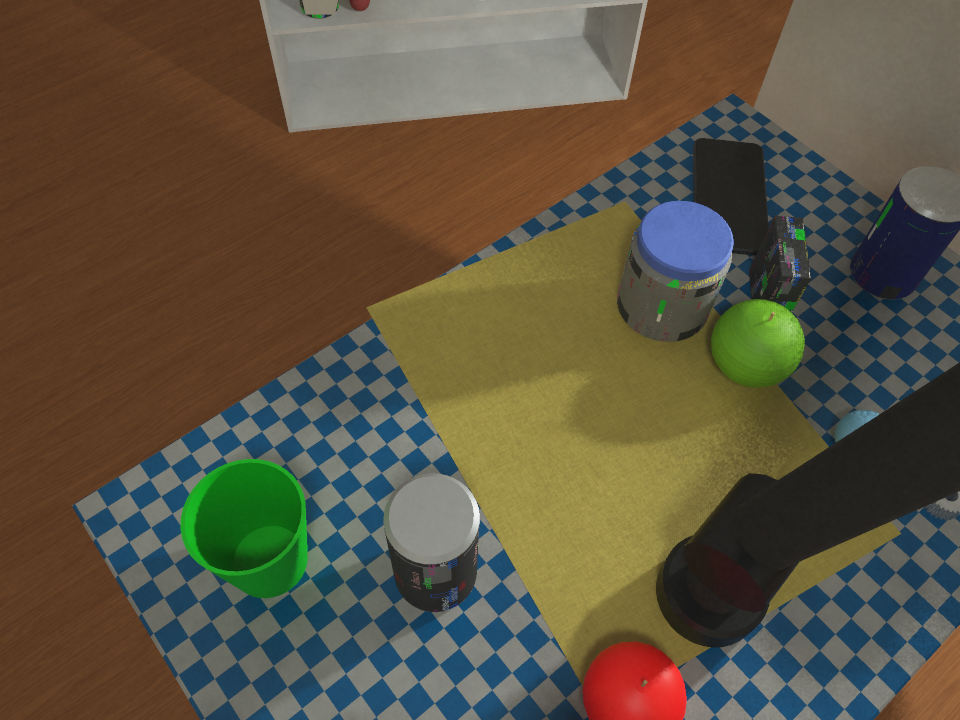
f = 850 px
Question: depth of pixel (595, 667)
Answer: Roughly 60.1 centimeters.

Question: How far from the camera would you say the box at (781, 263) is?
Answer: Roughly 75.5 centimeters.

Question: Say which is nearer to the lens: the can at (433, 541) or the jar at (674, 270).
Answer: The can.

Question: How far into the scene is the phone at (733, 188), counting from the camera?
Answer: Roughly 90.4 centimeters.

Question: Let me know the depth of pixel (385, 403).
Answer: Roughly 76.7 centimeters.

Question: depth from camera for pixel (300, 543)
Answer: Roughly 61.5 centimeters.

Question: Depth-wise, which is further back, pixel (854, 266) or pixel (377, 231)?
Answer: Pixel (377, 231).

